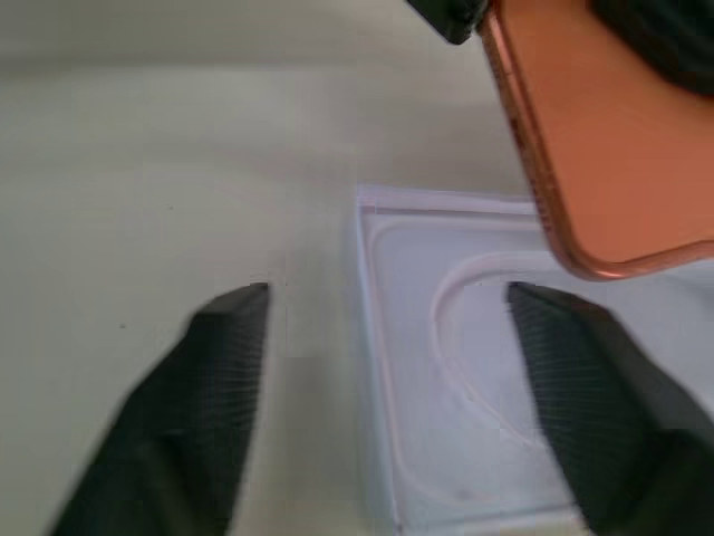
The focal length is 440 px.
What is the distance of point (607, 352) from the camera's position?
67 mm

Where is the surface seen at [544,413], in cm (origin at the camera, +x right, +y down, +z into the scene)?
(3.6, 2.7, 8.2)

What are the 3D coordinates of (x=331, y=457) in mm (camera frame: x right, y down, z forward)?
(-5, 48, 112)

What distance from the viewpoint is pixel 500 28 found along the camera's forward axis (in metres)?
0.100

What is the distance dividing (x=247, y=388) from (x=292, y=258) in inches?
2.70

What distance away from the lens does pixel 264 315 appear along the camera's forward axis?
0.095 meters

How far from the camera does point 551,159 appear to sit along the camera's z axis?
9.8 cm

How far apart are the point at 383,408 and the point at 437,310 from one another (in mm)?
37

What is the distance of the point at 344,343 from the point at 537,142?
7.5cm

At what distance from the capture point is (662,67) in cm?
9.8

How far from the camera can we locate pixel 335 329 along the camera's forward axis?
0.436 feet

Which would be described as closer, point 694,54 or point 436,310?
point 694,54

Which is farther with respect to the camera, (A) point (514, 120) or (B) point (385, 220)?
(B) point (385, 220)

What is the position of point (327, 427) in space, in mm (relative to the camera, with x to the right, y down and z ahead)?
(-6, 42, 116)

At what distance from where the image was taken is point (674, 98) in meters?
0.099

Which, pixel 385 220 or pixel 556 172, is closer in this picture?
pixel 556 172

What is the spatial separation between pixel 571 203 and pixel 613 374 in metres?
0.045

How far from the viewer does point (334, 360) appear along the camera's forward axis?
127mm

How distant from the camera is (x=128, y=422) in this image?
0.206 feet

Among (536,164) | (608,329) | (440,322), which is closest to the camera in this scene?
(608,329)

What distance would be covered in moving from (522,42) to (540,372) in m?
0.072

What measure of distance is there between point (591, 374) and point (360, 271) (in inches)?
3.37

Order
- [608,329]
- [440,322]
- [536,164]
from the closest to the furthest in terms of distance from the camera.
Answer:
[608,329] → [536,164] → [440,322]
